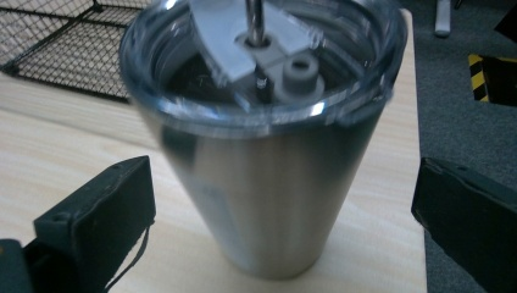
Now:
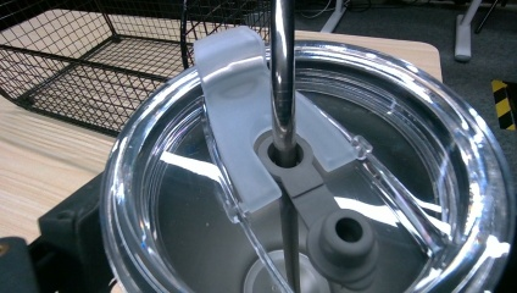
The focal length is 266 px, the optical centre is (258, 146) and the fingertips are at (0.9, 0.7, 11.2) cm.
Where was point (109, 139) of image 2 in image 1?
[101, 102]
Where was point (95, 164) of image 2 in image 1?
[90, 124]
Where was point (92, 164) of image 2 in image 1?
[86, 124]
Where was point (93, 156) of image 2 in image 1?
[86, 117]
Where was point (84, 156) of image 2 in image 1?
[78, 118]
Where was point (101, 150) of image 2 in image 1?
[95, 112]
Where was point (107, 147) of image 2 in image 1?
[99, 108]
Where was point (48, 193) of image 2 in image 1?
[45, 151]
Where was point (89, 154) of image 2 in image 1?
[82, 115]
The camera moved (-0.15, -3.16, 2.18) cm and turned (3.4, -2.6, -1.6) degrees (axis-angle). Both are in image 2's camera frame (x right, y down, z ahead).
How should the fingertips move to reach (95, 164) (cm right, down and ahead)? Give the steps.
Match in image 1: (90, 124)
Lens distortion: small
Without the rotation = (90, 124) rotated by (-3.4, 2.6, 1.6) degrees = (107, 136)
Shift in y = 136 − 164 = -28 px
Pixels from centre = 136 − 146 = -10 px
Depth = (focal length × move down − pixels from centre × move ahead) / shift = (266 × (-3.16) − (-10) × 2.18) / (-28) = (-840.56 − (-21.8)) / (-28) = -818.76 / (-28) = 29.2 cm
Right of the camera = (x − centre x) × depth / focal length = (95 − 258) × 29.2 / 266 = -17.9 cm
Down from the camera = (y − centre y) × depth / focal length = (164 − 146) × 29.2 / 266 = 2.0 cm
Offset = (right, down, depth) − fingertips = (-17.9, 2.0, 29.2) − (0.9, 0.7, 11.2) = (-18.8, 1.3, 18.0) cm
Is that point where the fingertips would close? no
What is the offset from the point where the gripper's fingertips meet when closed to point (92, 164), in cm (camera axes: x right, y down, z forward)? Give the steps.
Match in image 1: (86, 124)
Lens distortion: small
Without the rotation = (86, 124) rotated by (-3.4, 2.6, 1.6) degrees = (104, 136)
Shift in y = 136 − 164 = -28 px
Pixels from centre = 136 − 146 = -10 px
Depth = (focal length × move down − pixels from centre × move ahead) / shift = (266 × (-3.16) − (-10) × 2.18) / (-28) = (-840.56 − (-21.8)) / (-28) = -818.76 / (-28) = 29.2 cm
Right of the camera ≈ -18.4 cm
Down from the camera ≈ 2.0 cm
Offset = (right, down, depth) − fingertips = (-18.4, 2.0, 29.2) − (0.9, 0.7, 11.2) = (-19.3, 1.3, 18.0) cm
Is that point where the fingertips would close? no
